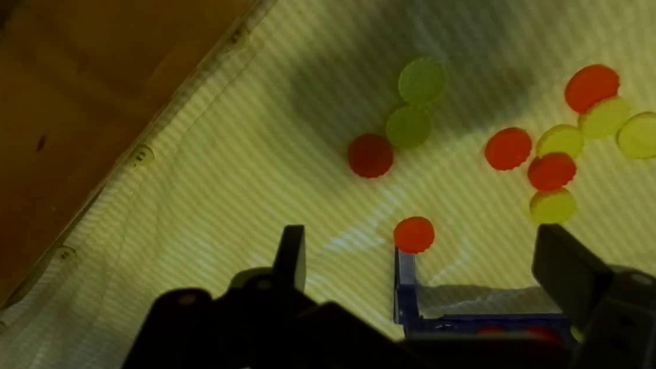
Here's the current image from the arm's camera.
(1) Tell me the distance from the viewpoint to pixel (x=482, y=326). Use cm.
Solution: 32.3 cm.
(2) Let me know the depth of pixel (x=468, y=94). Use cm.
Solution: 27.5 cm.
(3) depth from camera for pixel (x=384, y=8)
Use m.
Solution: 0.253 m.
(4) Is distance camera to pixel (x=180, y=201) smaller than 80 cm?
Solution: Yes.
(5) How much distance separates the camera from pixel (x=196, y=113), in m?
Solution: 0.297 m.
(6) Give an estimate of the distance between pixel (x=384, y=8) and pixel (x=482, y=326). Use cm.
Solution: 23.9 cm.
